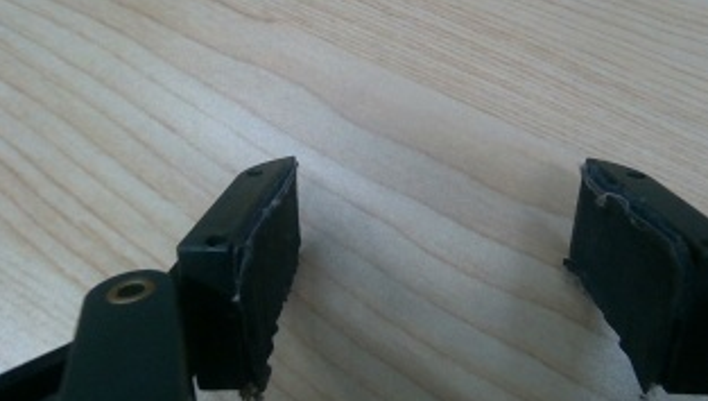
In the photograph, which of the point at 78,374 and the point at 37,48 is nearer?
the point at 78,374

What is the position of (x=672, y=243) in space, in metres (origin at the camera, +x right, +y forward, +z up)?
(0.043, 0.064, -0.006)

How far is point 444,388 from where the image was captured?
0.095 meters

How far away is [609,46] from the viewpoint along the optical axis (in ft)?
0.426

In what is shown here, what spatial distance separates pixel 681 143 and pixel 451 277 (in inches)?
2.68

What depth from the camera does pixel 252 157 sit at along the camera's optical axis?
0.121 meters

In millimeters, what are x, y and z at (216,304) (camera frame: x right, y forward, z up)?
(-18, 67, -14)

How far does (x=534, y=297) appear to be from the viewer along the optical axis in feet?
0.331

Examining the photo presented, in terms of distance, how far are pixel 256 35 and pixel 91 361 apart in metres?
0.106

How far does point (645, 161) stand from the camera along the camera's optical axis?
0.113m

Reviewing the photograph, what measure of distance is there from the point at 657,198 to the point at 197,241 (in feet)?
0.222

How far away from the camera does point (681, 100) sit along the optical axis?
12.0 centimetres

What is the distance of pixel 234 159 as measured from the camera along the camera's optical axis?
12.1 cm

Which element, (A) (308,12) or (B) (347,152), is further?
(A) (308,12)

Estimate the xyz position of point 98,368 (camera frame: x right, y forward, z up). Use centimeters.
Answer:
(-2.7, 5.4, -1.8)

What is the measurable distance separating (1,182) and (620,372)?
0.144 m

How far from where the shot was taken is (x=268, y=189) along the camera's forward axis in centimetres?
8.2

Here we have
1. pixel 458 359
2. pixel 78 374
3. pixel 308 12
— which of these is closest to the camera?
pixel 78 374

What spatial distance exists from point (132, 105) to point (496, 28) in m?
0.101

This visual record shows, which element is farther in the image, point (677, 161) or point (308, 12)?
point (308, 12)

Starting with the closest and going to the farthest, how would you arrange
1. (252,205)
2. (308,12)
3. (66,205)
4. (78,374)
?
(78,374)
(252,205)
(66,205)
(308,12)

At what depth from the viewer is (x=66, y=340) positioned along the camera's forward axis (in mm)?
104

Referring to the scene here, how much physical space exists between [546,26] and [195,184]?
10.4cm
